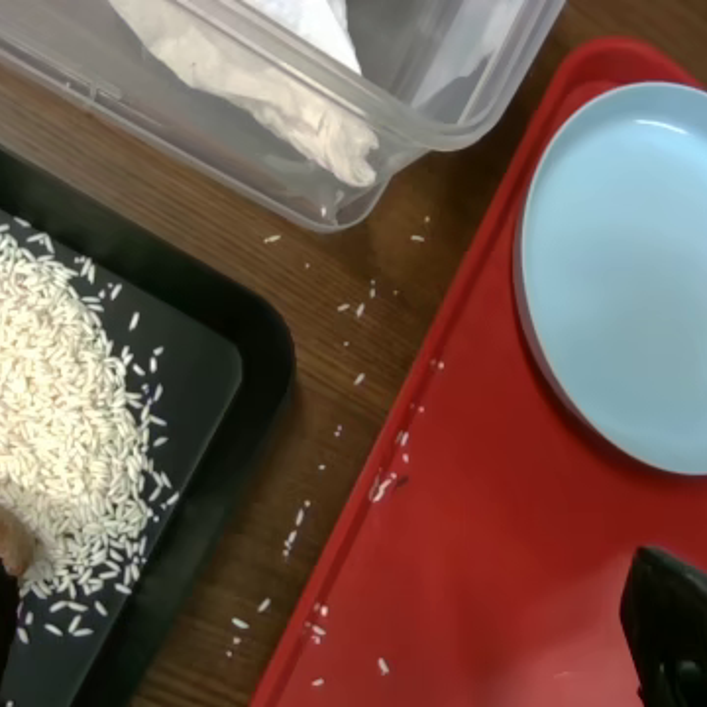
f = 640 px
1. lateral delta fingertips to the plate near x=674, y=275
Just about 17.7 cm to the right.
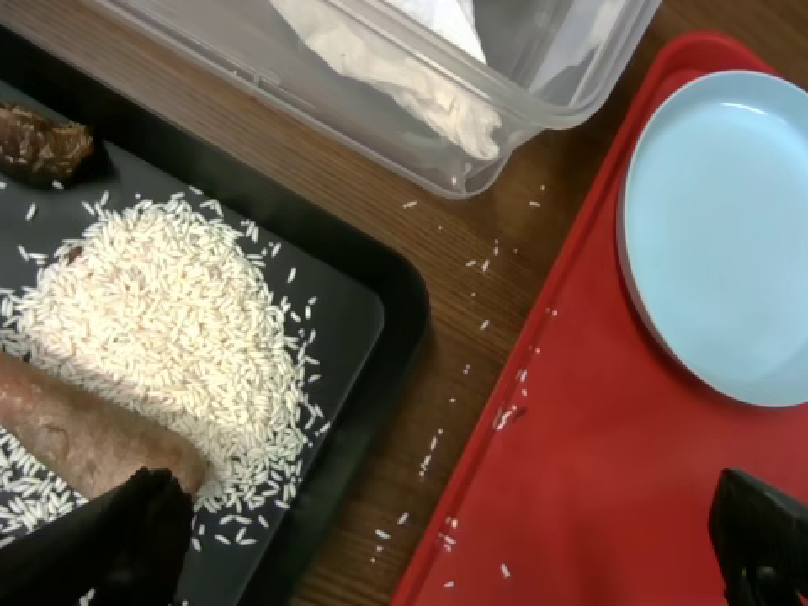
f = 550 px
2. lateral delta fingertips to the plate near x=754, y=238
Just about 17.7 cm to the right.
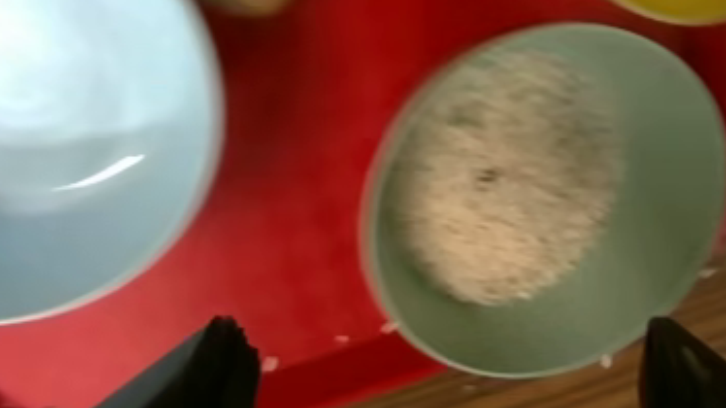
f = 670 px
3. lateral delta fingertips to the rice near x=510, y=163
Just about 2.2 cm to the right.
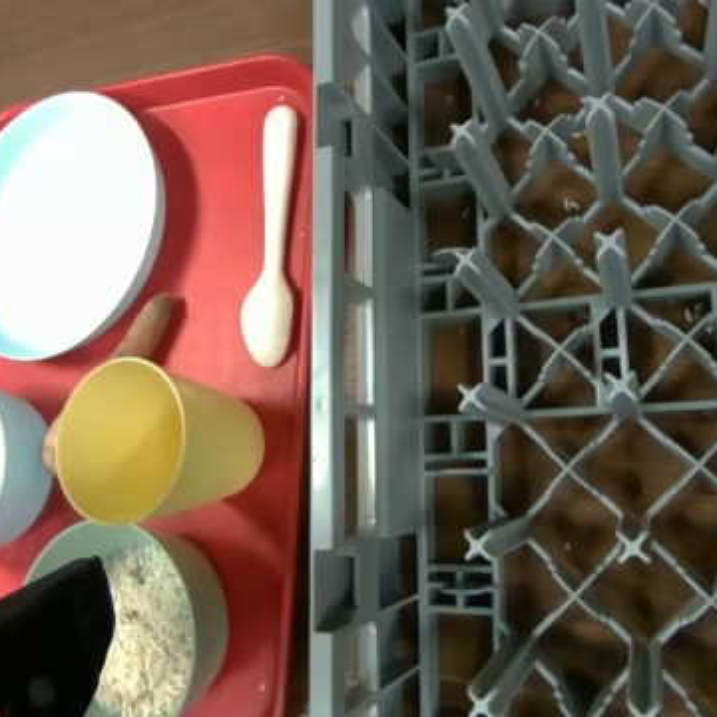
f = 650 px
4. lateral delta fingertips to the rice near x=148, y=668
Just about 14.9 cm to the left.
